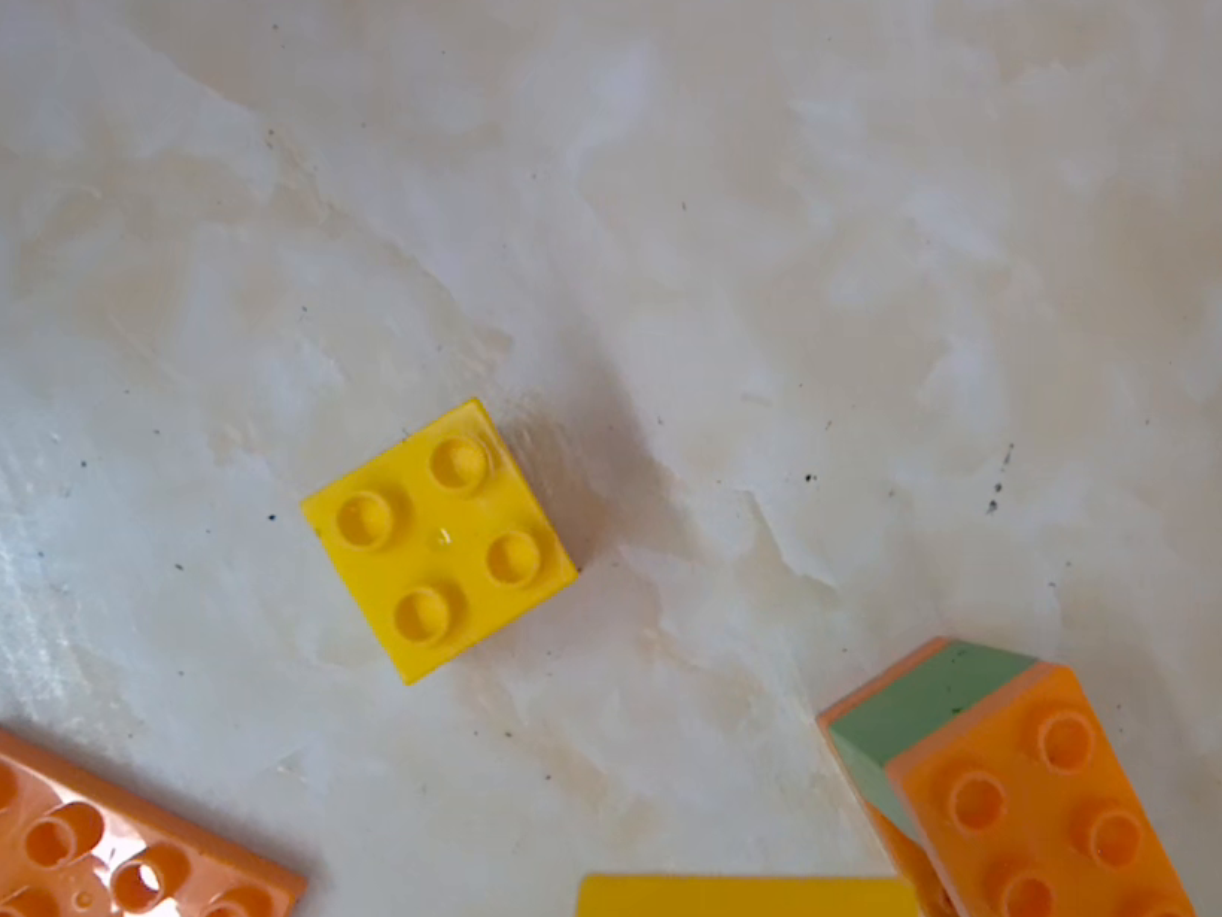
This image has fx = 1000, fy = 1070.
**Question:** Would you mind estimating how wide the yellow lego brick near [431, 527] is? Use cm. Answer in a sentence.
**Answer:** It's about 3.2 centimetres across.

